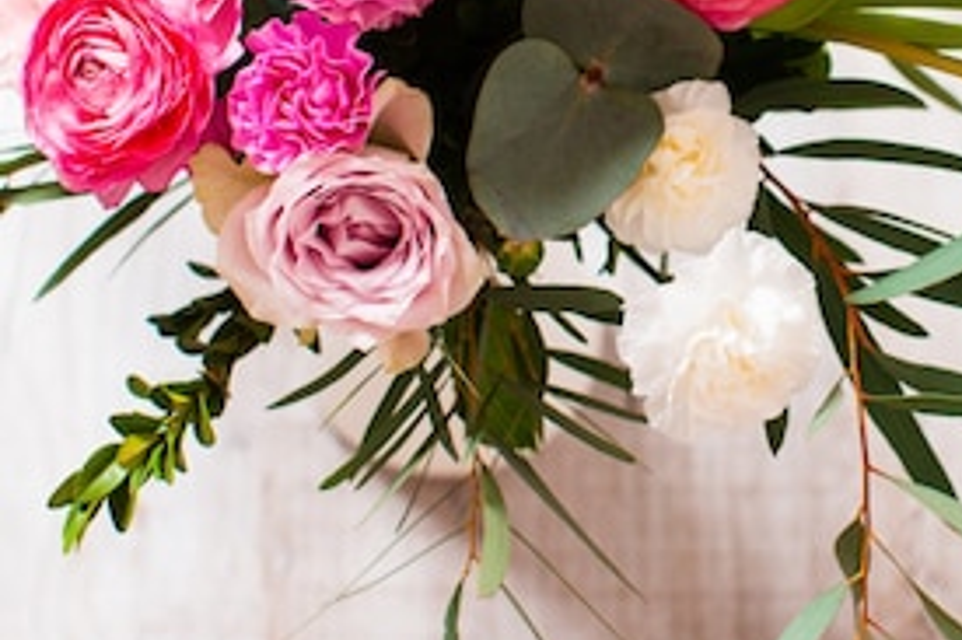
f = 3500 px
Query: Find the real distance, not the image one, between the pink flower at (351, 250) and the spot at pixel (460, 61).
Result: 81 mm
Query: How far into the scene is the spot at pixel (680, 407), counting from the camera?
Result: 807 mm
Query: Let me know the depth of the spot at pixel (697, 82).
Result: 816 mm
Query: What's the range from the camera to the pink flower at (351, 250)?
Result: 787 mm
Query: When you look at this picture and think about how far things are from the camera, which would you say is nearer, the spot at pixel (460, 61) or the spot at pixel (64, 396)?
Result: the spot at pixel (460, 61)
